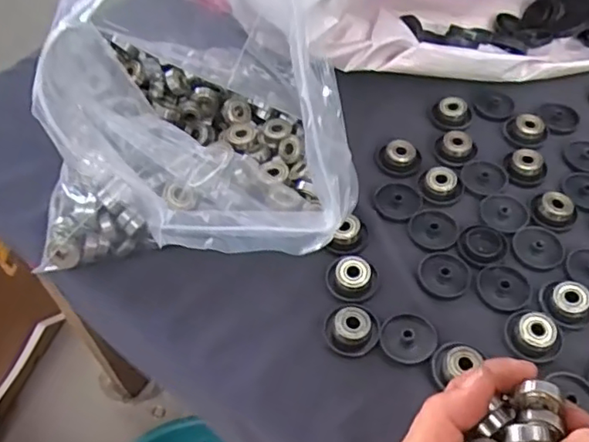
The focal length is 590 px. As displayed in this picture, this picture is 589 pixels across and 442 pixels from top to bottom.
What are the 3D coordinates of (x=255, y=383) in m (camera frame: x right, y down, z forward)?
(-0.023, 0.095, 0.347)

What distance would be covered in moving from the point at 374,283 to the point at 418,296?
0.095 ft

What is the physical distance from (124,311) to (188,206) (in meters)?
0.079

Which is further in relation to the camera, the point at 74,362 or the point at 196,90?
the point at 74,362

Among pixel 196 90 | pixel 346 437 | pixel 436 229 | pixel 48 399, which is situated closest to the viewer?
pixel 346 437

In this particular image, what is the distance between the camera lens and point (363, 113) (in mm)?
459

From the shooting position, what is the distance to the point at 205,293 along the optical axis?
1.225ft

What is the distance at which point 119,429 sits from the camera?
2.745 ft

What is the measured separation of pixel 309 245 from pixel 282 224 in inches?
1.02

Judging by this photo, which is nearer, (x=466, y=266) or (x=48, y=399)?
(x=466, y=266)

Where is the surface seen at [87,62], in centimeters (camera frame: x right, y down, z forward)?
(-13.9, -10.7, 40.5)

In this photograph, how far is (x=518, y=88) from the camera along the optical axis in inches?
19.37

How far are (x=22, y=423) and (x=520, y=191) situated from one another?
2.439 feet

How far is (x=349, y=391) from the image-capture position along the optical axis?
1.111 ft

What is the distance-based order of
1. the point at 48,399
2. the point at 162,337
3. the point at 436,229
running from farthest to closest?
the point at 48,399 > the point at 436,229 > the point at 162,337

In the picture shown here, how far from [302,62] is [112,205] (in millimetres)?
156

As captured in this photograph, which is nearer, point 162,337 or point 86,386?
point 162,337

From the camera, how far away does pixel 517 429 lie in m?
0.244

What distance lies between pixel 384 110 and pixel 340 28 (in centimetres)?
7.1

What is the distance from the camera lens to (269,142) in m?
0.446

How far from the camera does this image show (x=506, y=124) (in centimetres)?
46.4

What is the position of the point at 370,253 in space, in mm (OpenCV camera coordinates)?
(51, 22, 395)

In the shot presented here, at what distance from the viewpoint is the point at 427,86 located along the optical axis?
48.5 cm
